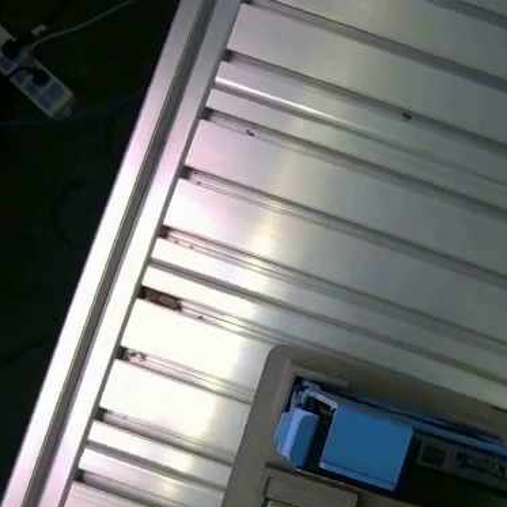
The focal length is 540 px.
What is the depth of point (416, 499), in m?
0.179
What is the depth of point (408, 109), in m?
0.344
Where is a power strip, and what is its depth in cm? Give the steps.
Position in the image: (53, 98)
Edges: (15, 86), (38, 61)
Span in the image = sqrt((38 - 15)^2 + (86 - 61)^2) = 34 px
Real span ≈ 7.3 cm
Depth = focal length * real span / span in the image = 540 * 7.3 / 34 = 115.9 cm
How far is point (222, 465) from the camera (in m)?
0.334
